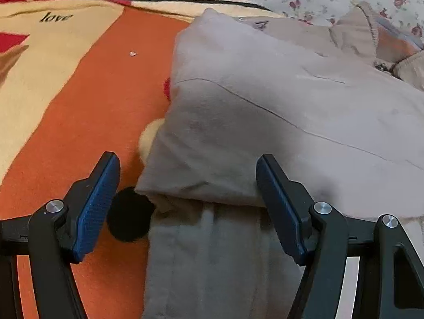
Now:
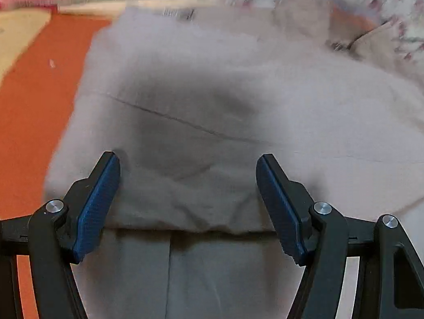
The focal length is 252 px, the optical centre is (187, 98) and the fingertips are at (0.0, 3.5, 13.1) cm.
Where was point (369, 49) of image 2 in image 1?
[409, 72]
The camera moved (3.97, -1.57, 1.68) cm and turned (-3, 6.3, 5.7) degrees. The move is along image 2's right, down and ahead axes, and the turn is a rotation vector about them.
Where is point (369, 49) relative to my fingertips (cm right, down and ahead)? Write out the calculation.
Match in image 1: (409, 72)
Lens distortion: too large to triangulate
Depth by eye: about 24.3 cm
Right of the camera: about 22.1 cm
Down from the camera: about -5.9 cm
From the fingertips = (right, down, depth) - fingertips = (22.1, -5.9, 24.3) - (0.0, 3.5, 13.1) = (22.1, -9.4, 11.2) cm
Between the fingers? no
